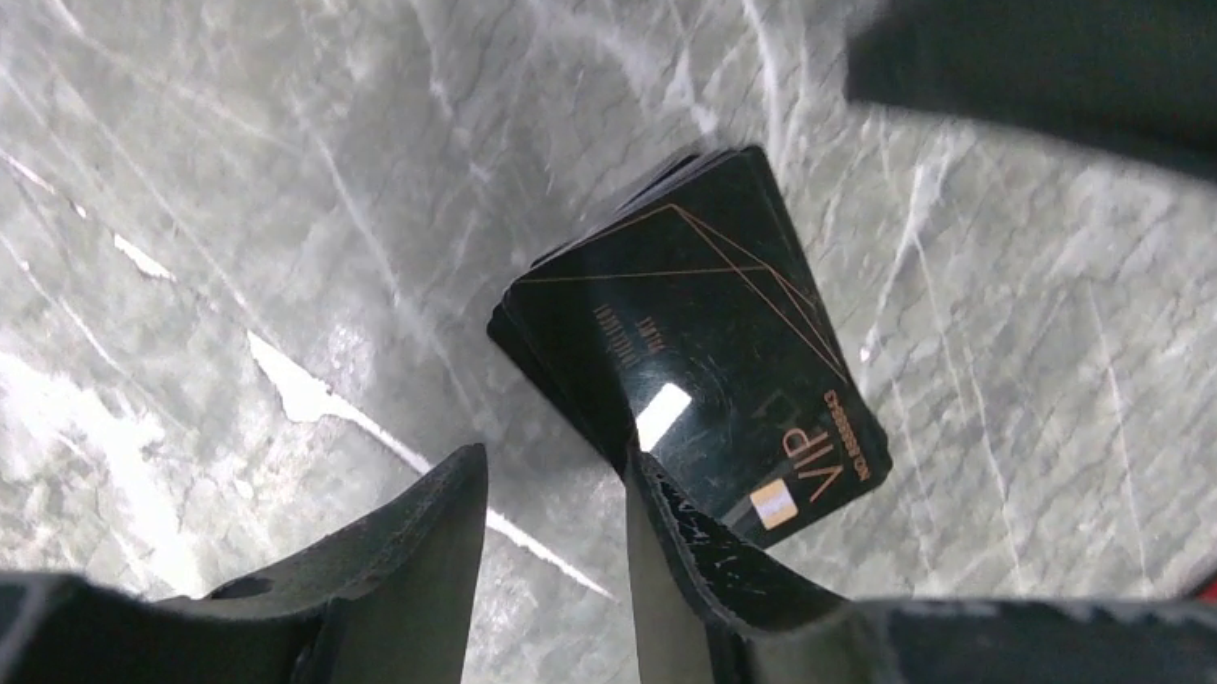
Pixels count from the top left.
estimated width of the top black card @ <663, 327>: 5.8 cm.
the top black card @ <663, 327> distance from lens: 14.4 cm.
